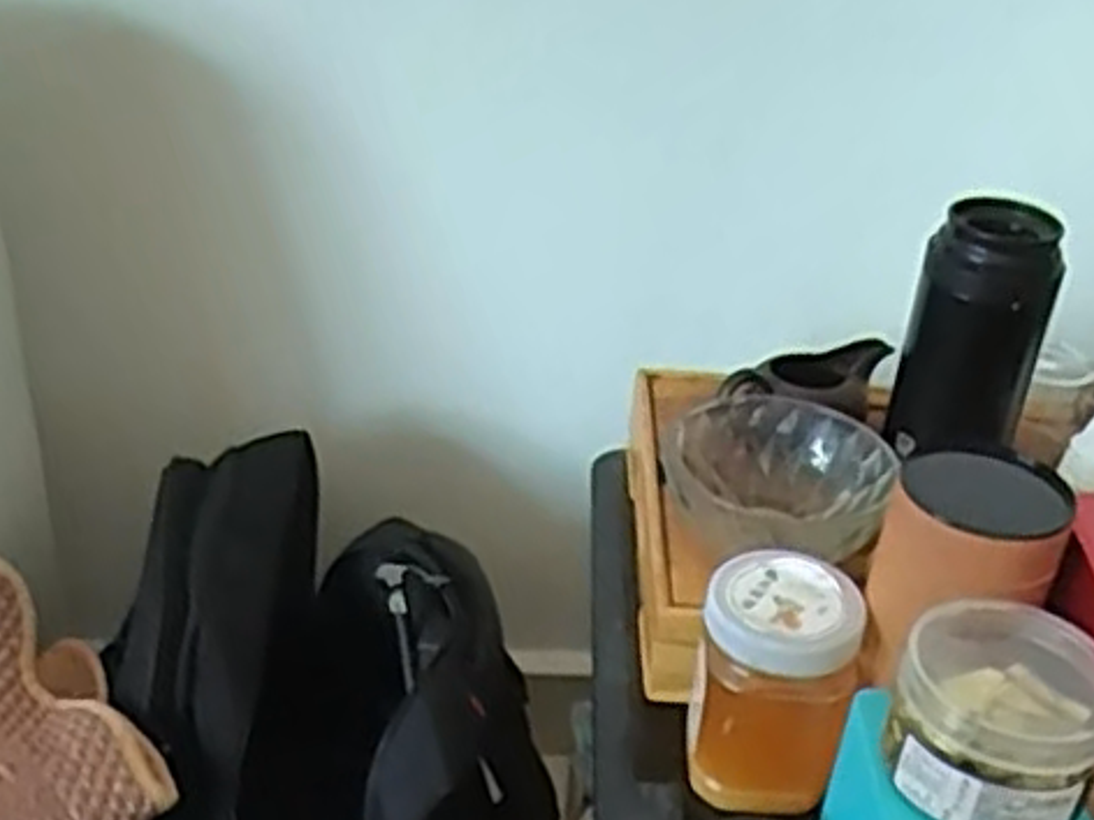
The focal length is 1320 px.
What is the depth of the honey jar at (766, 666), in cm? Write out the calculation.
Edge pixels: (794, 551), (754, 813)
Physical size ≈ 12.4 cm
Size in the image = √((794 - 754)² + (813 - 551)²) = 265 px
Distance from the camera = focal length × physical size / size in the image = 1320 × 12.4 / 265 = 61.8 cm
